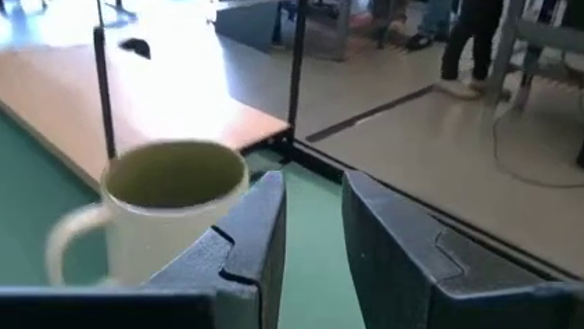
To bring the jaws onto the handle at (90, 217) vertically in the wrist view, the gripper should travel 9 cm down.
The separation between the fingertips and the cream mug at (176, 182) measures 24 cm.
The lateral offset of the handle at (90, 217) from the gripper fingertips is 12 cm left.
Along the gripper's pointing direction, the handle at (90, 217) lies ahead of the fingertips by 13 cm.
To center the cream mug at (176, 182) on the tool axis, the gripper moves 9 cm left and 10 cm down.
